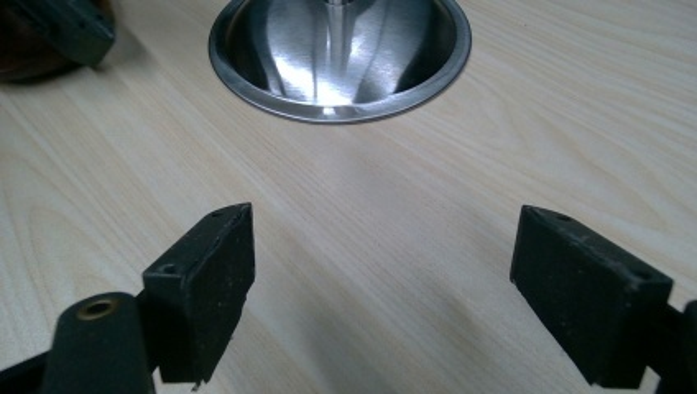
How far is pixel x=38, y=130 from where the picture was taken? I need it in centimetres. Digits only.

17.7

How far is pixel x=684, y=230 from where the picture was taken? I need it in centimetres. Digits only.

14.0

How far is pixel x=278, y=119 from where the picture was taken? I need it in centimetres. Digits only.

17.6

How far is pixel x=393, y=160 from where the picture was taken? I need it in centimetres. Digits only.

16.1

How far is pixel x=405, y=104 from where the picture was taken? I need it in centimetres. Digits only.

17.6

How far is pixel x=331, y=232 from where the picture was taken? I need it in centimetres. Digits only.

14.3

